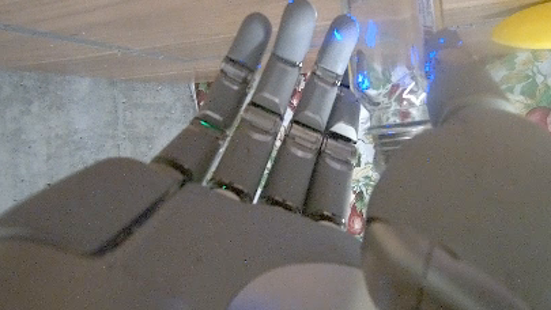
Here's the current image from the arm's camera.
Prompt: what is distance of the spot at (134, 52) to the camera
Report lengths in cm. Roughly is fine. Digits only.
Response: 35

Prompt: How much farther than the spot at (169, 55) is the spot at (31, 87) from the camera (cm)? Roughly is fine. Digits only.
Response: 12

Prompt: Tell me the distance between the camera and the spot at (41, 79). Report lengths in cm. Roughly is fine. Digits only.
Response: 50

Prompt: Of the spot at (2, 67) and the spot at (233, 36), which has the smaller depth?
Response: spot at (233, 36)

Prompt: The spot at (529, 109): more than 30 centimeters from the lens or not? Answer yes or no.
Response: Yes

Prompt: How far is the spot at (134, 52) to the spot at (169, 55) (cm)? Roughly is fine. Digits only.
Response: 4

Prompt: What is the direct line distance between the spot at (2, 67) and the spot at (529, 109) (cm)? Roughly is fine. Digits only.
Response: 77

